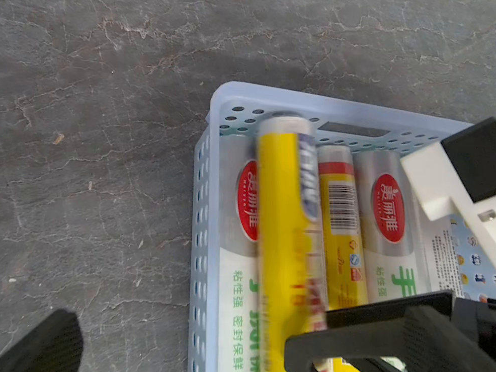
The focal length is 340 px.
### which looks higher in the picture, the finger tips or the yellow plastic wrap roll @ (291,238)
The yellow plastic wrap roll @ (291,238) is higher in the picture.

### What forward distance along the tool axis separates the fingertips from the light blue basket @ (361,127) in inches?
About 7.1 inches.

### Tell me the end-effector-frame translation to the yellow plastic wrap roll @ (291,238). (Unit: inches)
The gripper should go 1.3 inches to the right, 2.0 inches down and 3.7 inches forward.

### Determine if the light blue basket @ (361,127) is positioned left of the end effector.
no

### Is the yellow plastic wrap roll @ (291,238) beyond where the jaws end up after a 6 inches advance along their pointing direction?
no

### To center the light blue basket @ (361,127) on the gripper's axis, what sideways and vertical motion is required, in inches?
To center the light blue basket @ (361,127) on the tool axis, the gripper moves 3.9 inches to the right and 0.9 inches down.

